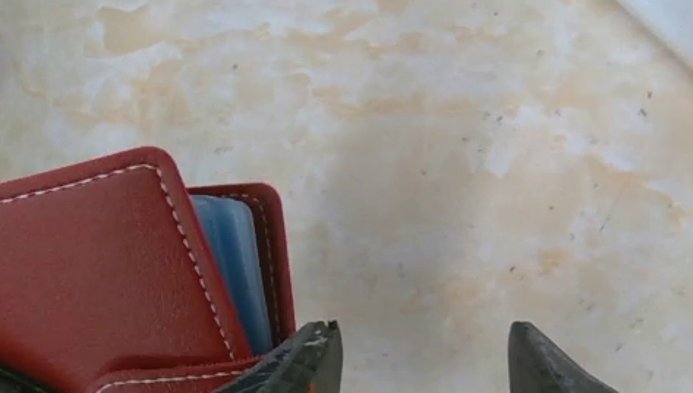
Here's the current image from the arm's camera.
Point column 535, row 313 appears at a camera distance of 28.6 centimeters.
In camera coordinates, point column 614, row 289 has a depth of 27.8 centimeters.
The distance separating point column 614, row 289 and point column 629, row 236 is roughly 2.6 centimeters.
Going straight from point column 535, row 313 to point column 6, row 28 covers 33.3 centimeters.
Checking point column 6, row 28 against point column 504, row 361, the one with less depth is point column 504, row 361.
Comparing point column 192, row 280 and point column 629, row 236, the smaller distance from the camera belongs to point column 192, row 280.
